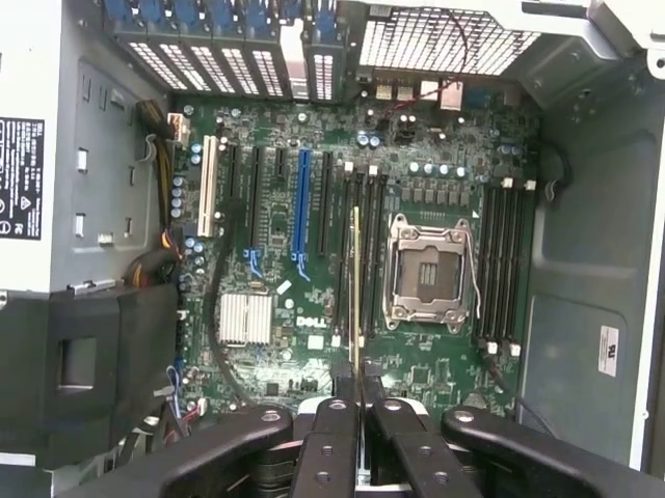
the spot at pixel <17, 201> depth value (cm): 21.7
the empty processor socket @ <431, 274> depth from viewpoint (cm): 36.4
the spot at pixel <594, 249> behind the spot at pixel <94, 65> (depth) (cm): 4.1
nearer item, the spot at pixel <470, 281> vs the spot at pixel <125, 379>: spot at pixel <125, 379>
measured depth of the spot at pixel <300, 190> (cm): 35.6
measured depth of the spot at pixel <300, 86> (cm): 32.5
